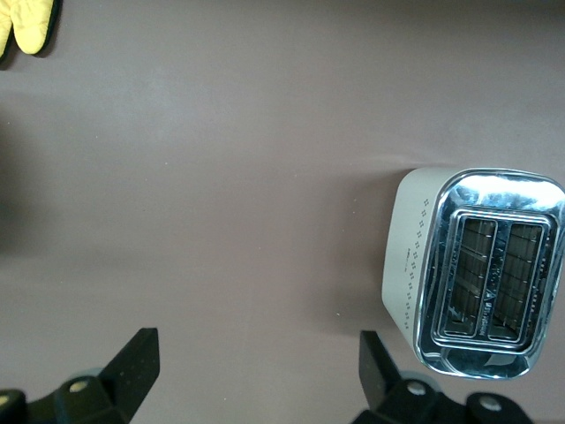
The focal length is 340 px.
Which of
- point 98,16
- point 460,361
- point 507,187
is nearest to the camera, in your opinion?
point 507,187

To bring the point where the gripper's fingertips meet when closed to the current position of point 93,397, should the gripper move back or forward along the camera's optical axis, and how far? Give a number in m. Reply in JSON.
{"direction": "back", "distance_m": 0.063}

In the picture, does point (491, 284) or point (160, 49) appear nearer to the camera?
point (491, 284)

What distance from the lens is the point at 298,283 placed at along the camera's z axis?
58.0 cm

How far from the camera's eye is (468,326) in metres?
0.409

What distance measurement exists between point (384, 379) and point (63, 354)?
2.261 feet

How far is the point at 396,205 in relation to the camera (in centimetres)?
53.1

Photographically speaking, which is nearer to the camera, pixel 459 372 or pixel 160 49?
pixel 459 372

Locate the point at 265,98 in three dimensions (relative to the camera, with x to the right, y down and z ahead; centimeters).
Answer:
(-3.1, -18.2, 54.1)

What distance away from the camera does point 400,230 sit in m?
0.494

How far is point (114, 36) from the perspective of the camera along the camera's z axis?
1.755 feet

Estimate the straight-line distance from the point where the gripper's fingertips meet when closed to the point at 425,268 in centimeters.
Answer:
28.5

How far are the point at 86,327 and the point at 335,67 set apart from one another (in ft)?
2.009

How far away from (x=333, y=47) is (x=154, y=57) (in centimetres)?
28.1

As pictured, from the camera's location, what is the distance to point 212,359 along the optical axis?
60.3 centimetres

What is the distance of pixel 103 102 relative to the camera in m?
0.549

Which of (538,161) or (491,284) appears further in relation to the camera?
(538,161)

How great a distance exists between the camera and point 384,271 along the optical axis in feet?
1.812

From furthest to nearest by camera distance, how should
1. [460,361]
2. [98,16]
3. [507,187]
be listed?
1. [98,16]
2. [460,361]
3. [507,187]

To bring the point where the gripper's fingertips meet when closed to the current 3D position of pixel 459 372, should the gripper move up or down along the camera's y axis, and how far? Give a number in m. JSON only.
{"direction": "down", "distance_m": 0.131}

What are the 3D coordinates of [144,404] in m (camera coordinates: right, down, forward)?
(-0.256, 0.348, 0.618)

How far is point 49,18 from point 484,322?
0.750 metres

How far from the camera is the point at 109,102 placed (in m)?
0.548

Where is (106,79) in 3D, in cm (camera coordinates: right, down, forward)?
(-28.6, -21.6, 54.4)

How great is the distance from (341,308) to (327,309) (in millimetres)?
23

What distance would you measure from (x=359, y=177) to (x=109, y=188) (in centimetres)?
41.5

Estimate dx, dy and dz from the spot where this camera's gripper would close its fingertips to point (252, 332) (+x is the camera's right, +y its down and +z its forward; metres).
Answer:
(-0.046, 0.148, 0.430)
